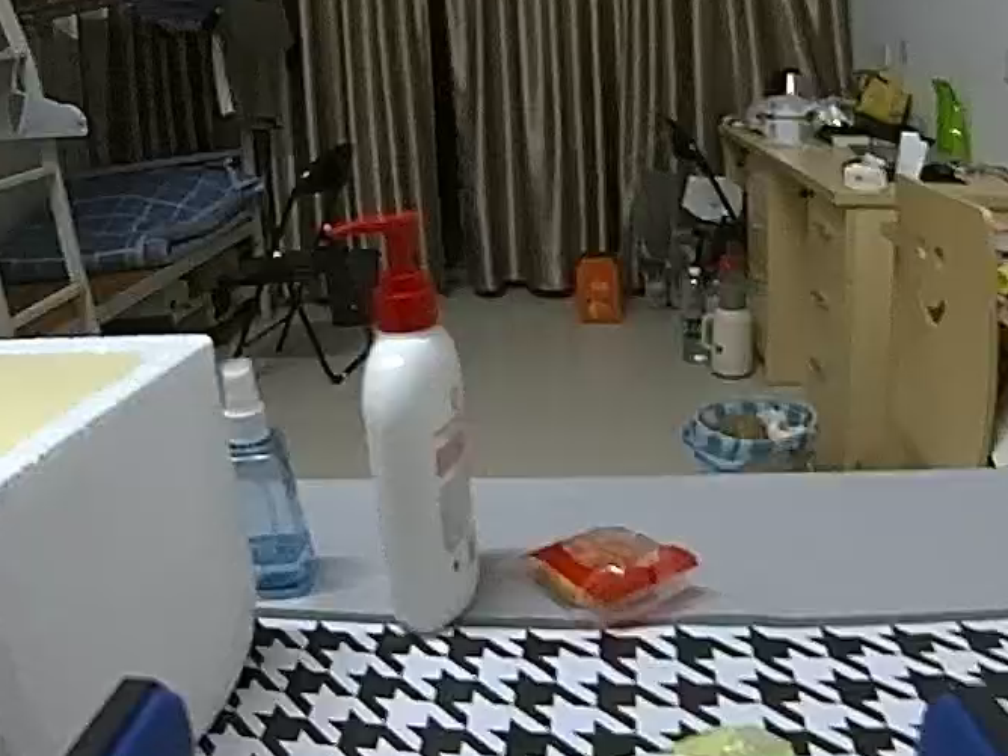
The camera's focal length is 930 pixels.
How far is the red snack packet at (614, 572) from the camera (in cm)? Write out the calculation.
True size ≈ 8.4 cm
Opposite edges: (531, 572), (694, 572)
Size in pixels = 694 - 531 = 163 px
Distance from the camera = focal length * true size / size in pixels = 930 * 8.4 / 163 = 47.9 cm
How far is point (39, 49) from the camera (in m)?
3.346
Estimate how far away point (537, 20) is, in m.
3.462
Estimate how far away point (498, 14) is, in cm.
348.6
